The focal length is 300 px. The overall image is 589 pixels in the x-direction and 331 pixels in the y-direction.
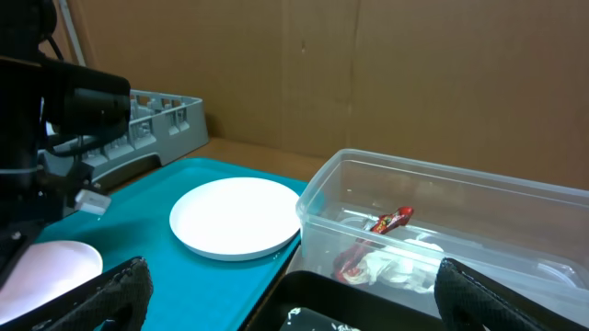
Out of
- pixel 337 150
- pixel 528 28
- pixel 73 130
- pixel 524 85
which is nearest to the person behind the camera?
pixel 73 130

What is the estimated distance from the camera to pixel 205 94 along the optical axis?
72.2 cm

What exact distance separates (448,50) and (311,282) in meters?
0.431

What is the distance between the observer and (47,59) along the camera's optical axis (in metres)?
0.251

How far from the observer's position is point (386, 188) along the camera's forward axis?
1.344 feet

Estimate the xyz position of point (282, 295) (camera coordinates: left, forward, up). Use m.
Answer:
(0.009, 0.284, -0.125)

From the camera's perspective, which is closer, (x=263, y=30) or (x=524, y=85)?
(x=524, y=85)

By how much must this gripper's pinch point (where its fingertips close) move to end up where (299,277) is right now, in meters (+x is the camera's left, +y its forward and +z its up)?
(-0.008, 0.194, -0.075)

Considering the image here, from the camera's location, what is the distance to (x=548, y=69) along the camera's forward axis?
1.448ft

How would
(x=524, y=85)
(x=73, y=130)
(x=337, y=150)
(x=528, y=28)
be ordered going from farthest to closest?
(x=337, y=150), (x=524, y=85), (x=528, y=28), (x=73, y=130)

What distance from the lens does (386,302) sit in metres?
0.259

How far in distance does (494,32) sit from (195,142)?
59.3 centimetres

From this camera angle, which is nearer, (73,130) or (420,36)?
(73,130)

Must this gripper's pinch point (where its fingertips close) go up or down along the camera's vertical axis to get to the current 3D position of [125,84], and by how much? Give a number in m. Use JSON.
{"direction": "up", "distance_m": 0.117}

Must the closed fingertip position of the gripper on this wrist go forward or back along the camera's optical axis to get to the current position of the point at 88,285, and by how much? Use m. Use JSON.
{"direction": "back", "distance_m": 0.023}

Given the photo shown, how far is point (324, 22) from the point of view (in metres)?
0.546

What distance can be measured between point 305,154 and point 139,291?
59.0 centimetres

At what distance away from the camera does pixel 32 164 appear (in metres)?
0.264

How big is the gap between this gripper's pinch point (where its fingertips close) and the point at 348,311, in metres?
0.217

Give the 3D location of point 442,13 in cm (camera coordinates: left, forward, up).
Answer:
(-23.8, 46.9, 23.9)

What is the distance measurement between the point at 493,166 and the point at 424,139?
12.5 centimetres

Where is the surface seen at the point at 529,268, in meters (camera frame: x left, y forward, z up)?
(-0.282, 0.351, -0.123)

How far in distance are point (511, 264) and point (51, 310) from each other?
0.441 metres

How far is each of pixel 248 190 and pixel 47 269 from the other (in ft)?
0.863

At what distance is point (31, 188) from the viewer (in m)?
0.265

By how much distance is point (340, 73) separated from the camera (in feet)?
1.870

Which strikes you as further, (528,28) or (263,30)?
(263,30)
